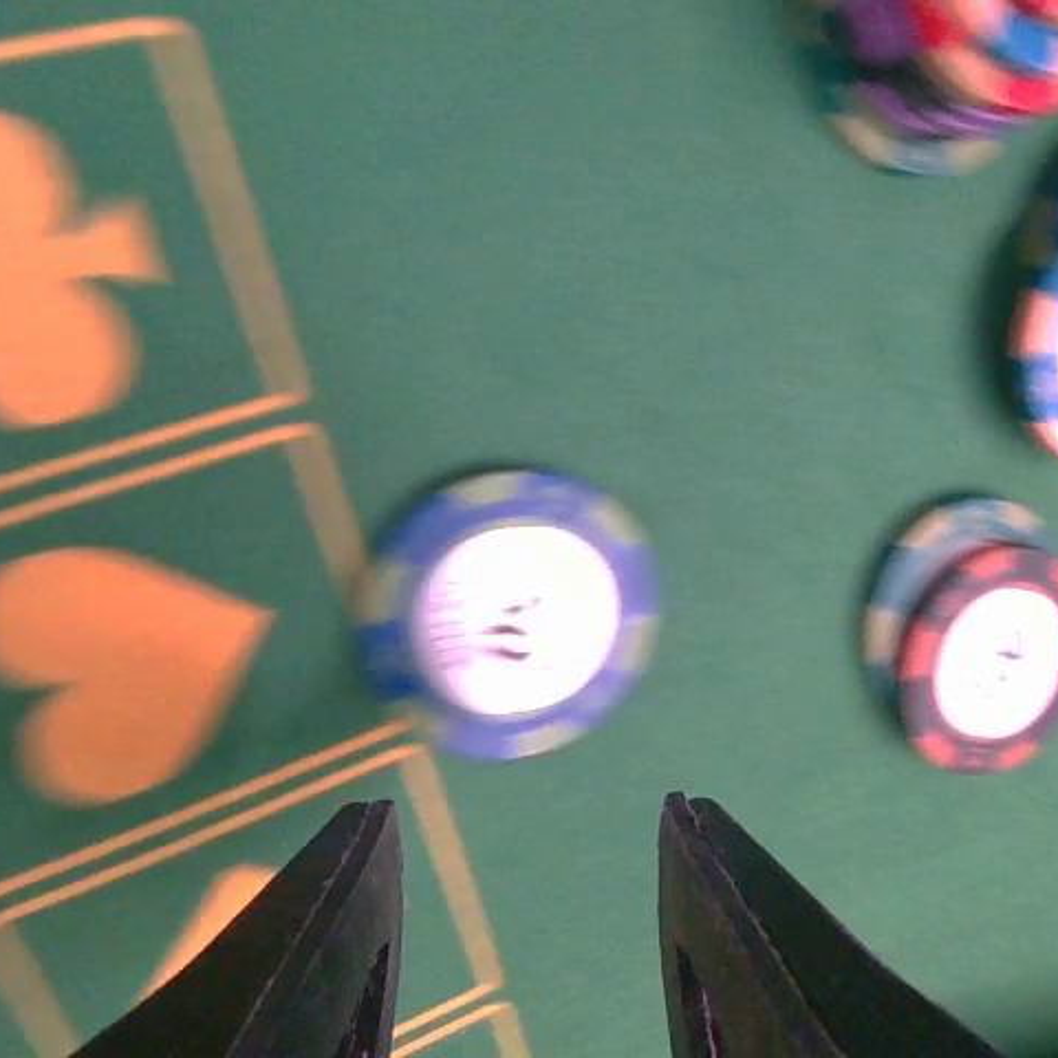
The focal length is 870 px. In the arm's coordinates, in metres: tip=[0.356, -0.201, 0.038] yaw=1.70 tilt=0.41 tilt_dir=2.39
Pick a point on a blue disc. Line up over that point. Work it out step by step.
Blue disc: pixel (510, 607)
Going straight down, the gripper lands at: (474, 760)
Gap right in the picture: about 0.005 m
Gap up in the picture: about 0.022 m
Picture right, in the arm's axes = (cos(yaw), sin(yaw)) = (cos(1.70), sin(1.70)) = (-0.129, 0.992)
Picture up, in the arm's axes = (-sin(yaw), cos(yaw)) = (-0.992, -0.129)
Move = gap right * picture right + gap up * picture up = 0.005 * (-0.129, 0.992) + 0.022 * (-0.992, -0.129) = (-0.022, 0.002) m
Target = tip + move = (0.356, -0.201) + (-0.022, 0.002) = (0.334, -0.199) m
Distance to move = sqrt((-0.022)^2 + 0.002^2) = 0.022 m
Lined up to begin with (within 0.02 m)? 0.022 >= 0.02, so no
